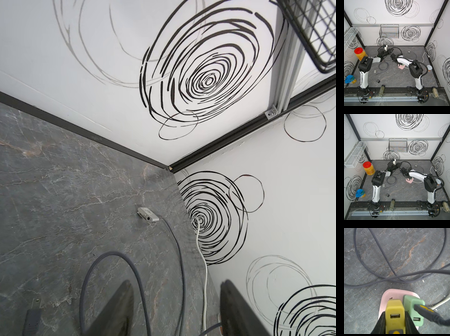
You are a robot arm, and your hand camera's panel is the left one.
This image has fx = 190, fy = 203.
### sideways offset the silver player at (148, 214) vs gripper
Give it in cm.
left: 5.8

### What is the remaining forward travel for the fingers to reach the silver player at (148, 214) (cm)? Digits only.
25.4

